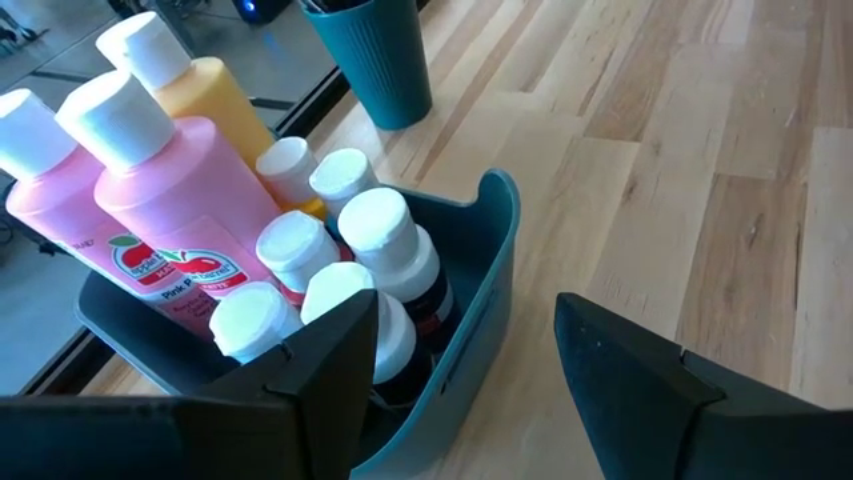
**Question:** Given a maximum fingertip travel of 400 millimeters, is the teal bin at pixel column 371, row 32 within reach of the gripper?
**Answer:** yes

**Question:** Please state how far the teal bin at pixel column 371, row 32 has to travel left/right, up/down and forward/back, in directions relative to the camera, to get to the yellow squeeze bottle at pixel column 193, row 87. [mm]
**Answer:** 63 millimeters to the left, 76 millimeters down, 107 millimeters back

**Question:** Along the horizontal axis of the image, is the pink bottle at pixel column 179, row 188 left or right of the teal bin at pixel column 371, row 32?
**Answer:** left

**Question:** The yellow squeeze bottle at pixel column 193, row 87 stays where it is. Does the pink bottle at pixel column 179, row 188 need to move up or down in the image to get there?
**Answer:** up

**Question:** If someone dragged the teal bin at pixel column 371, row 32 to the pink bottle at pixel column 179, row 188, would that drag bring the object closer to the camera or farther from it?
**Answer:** closer

